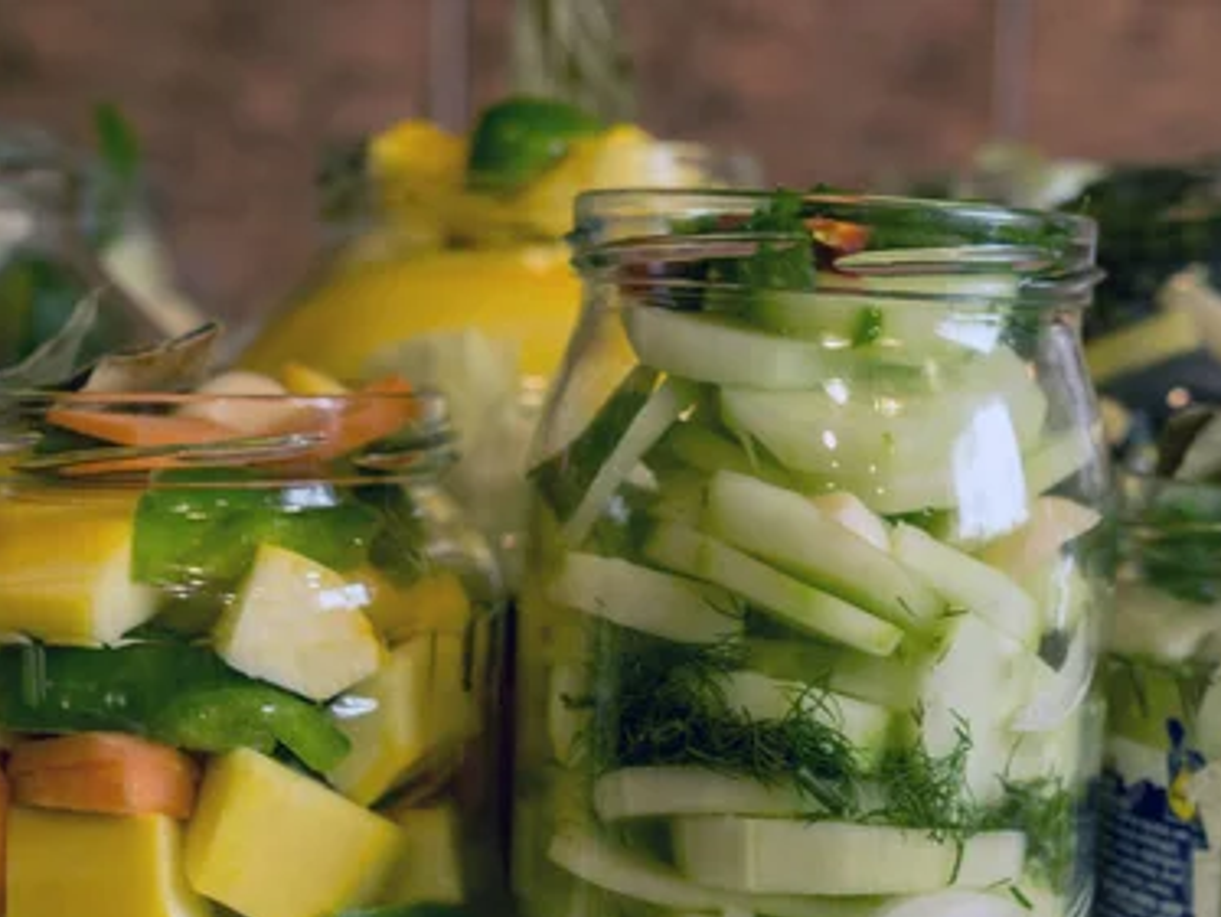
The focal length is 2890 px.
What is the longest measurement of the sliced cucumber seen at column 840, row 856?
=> approximately 5.3 cm
